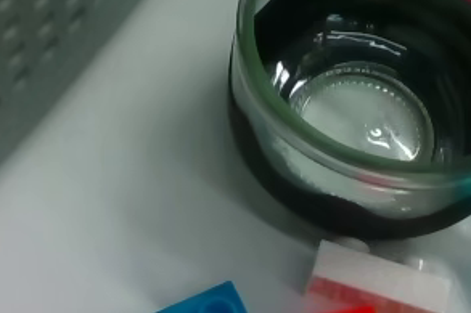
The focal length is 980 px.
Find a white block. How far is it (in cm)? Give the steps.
Location: (352, 276)
Edges: (316, 265), (445, 308)
Span in pixels = sqrt((445 - 316)^2 + (308 - 265)^2) = 136 px
Actual span: about 3.1 cm
Depth = focal length * actual span / span in pixels = 980 * 3.1 / 136 = 22.3 cm
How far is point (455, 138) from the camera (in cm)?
25.3
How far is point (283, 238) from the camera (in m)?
0.245
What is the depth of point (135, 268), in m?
0.239
